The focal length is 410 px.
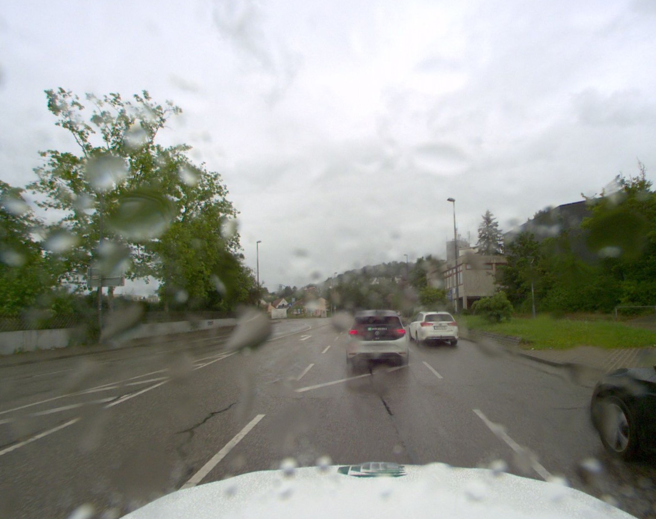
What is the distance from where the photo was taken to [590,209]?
31.1m

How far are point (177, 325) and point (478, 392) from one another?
1119 inches

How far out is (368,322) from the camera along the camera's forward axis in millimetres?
10816

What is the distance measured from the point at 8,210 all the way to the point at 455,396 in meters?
28.9

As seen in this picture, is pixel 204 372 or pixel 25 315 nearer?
pixel 204 372

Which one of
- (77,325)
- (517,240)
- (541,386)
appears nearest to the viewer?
(541,386)

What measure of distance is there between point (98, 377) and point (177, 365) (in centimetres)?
233

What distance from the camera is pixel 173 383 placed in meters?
9.03

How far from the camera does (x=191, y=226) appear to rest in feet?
101

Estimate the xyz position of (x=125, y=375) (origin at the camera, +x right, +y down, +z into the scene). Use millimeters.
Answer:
(-5047, 2916, 10638)

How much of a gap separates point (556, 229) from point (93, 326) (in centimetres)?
3906

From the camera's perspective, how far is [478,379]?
8.53 m

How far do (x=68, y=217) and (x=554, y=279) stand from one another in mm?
38511

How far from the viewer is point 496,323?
21.0 metres

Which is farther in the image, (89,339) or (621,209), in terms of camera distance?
(621,209)

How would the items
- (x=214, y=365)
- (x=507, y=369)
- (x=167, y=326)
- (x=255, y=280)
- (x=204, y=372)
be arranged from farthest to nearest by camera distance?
(x=255, y=280), (x=167, y=326), (x=214, y=365), (x=204, y=372), (x=507, y=369)

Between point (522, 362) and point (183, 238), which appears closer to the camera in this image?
point (522, 362)

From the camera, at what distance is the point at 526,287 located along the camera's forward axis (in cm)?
3396

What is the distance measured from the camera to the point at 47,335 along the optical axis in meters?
19.7

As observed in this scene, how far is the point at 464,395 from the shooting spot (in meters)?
7.01

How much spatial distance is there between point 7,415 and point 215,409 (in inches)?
123

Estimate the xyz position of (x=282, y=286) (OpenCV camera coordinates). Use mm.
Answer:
(-8230, 5403, 79041)

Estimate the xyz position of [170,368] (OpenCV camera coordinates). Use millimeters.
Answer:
(-4393, 3069, 11853)
